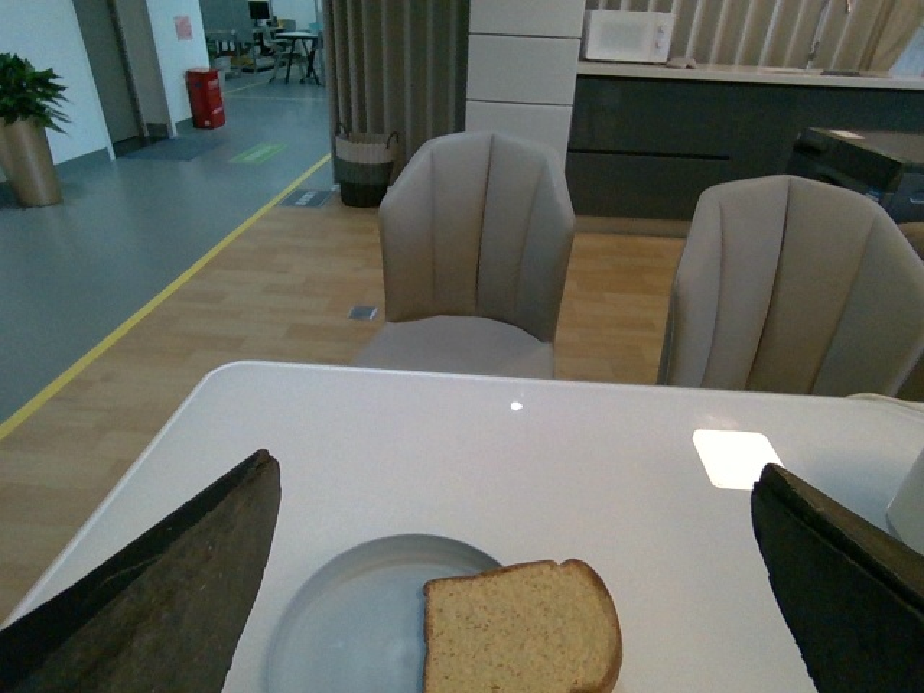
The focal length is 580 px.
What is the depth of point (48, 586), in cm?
48.1
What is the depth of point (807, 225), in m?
1.055
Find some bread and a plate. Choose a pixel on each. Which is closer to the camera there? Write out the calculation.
Bread: pixel (523, 630), depth ≈ 41.5 cm
Plate: pixel (348, 621), depth ≈ 45.7 cm
Depths: 41.5 < 45.7
Closer: bread
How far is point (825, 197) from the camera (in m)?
1.041
